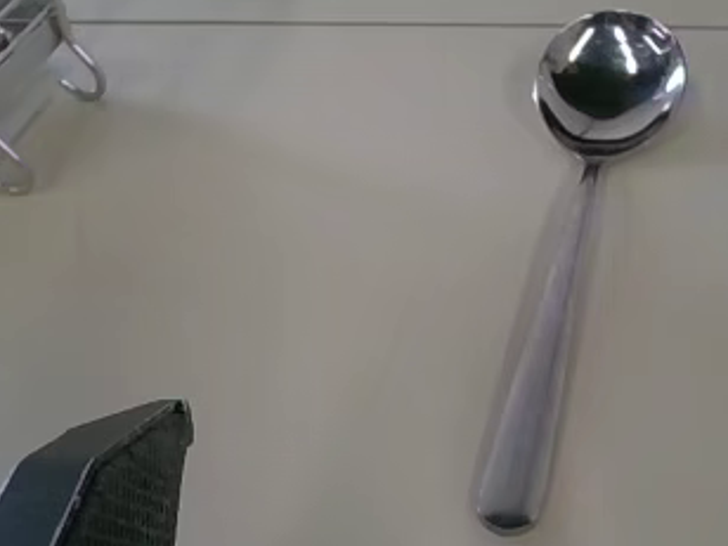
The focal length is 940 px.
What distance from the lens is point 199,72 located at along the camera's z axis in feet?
1.127

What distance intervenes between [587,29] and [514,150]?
0.044m

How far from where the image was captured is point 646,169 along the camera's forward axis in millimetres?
273

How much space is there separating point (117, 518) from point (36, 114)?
265mm

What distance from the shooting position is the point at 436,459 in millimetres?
197

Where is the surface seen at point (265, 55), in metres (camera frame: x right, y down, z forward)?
(-0.036, -0.079, 0.349)

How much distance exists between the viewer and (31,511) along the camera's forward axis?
2.68 inches

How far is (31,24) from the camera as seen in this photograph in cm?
30.8

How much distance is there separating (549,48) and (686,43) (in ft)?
0.201

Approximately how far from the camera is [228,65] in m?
0.347

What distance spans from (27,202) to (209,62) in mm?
93

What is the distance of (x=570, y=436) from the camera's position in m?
0.199

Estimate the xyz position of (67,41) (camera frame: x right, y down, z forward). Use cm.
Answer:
(-10.1, -7.9, 32.4)

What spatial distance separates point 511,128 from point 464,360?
0.104 metres

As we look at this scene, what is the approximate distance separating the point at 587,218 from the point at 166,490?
0.186m

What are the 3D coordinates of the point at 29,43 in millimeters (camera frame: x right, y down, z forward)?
(-108, -74, 307)

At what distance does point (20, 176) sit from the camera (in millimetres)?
297

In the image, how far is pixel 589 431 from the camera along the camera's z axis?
199 mm
